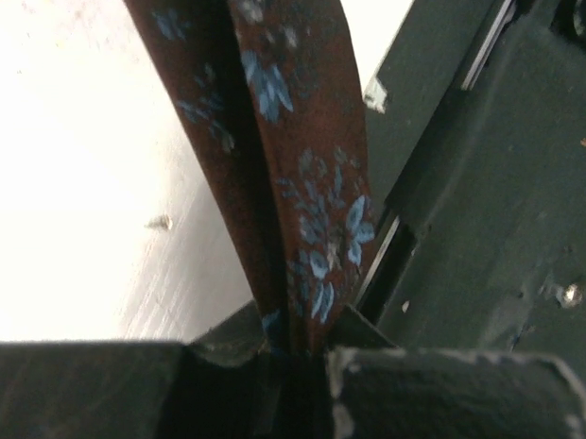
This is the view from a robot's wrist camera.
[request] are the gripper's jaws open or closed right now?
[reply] the jaws look closed, pinched together near the bottom of the photo.
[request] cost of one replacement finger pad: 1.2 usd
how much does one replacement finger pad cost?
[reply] 1.2 usd
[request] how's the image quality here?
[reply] a bit blurry, with the bright area washed out
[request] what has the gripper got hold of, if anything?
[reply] it's holding a piece of dark reddish-brown fabric with a blue leaf and flower pattern.
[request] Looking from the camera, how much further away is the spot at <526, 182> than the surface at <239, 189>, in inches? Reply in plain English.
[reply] Subtracting the depth of the surface at <239, 189> from that of the spot at <526, 182> gives 2.4 in.
